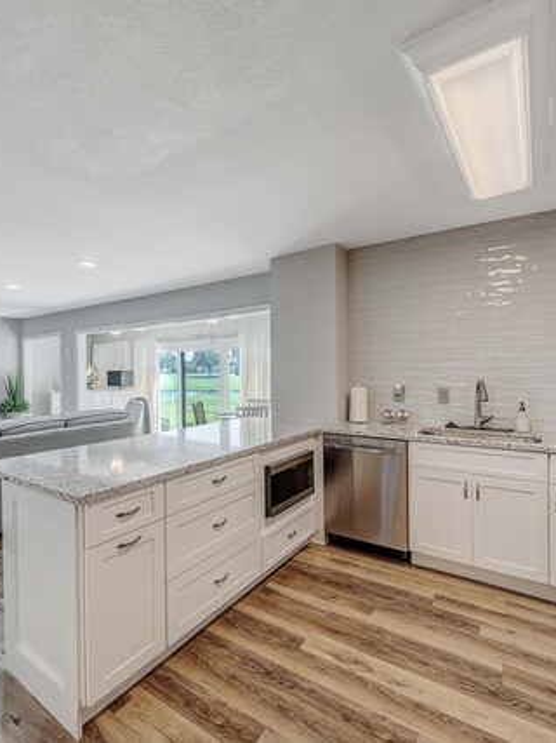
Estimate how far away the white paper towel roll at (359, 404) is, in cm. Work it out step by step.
Edges: (358, 384), (358, 423)
Actual span ≈ 31.2 cm
Apparent span = 423 − 384 = 39 px
Focal length ≈ 420 px
Depth = focal length × actual span ÷ apparent span = 420 × 31.2 ÷ 39 = 336.0 cm
